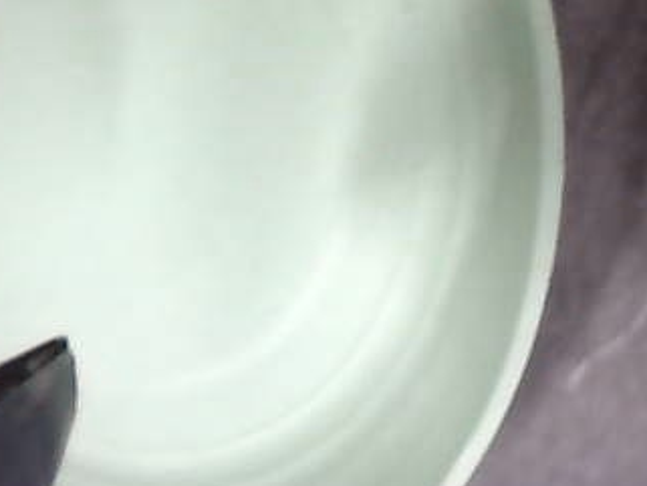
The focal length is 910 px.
Operator: How far into the scene is the green plate at [152, 111], counting from the camera? Use cm. Round it.
Robot: 20cm
Operator: what depth is the spot at pixel [121, 240] at
Use cm. Round it.
Robot: 20cm
Operator: What is the depth value of the spot at pixel [521, 343]? Use cm. Round it.
Robot: 15cm
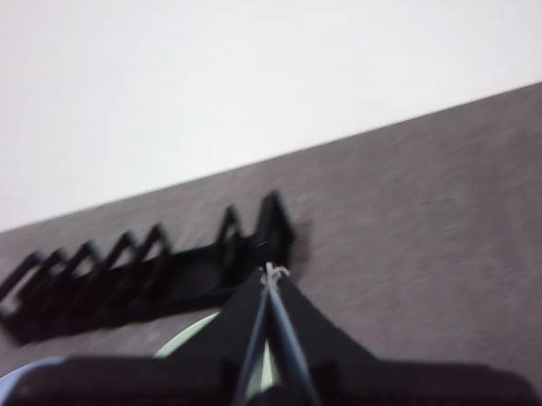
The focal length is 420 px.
Operator: How far into the scene is the spot at pixel [348, 193], counting from the camera? Use cm. Round it.
Robot: 62cm
Operator: what depth is the spot at pixel [198, 243] at
Use cm. Round it.
Robot: 65cm
Operator: What is the depth value of the spot at pixel [51, 359]? Use cm. Round it.
Robot: 53cm
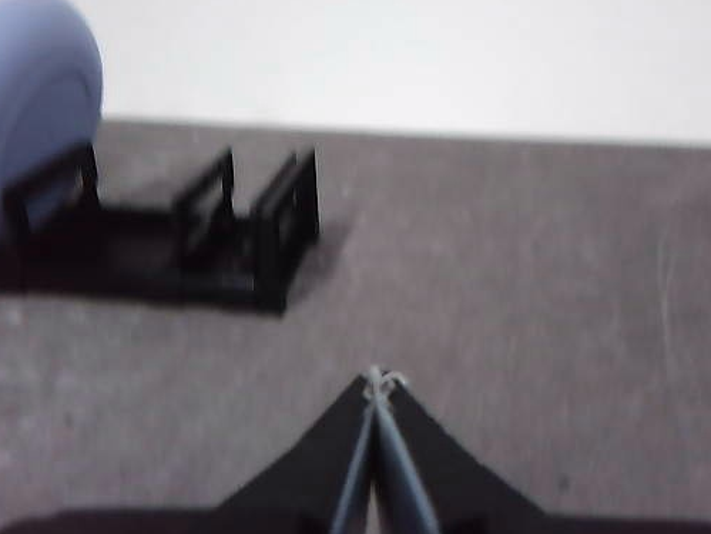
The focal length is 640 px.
Operator: How far into the scene is the blue plate at [7, 118], counting from the camera? Use cm. Round it.
Robot: 39cm
Operator: what depth is the spot at pixel [646, 59] at
Use cm. Round it.
Robot: 67cm
Operator: What is the depth value of the spot at pixel [261, 490]? Use cm. Round it.
Robot: 8cm
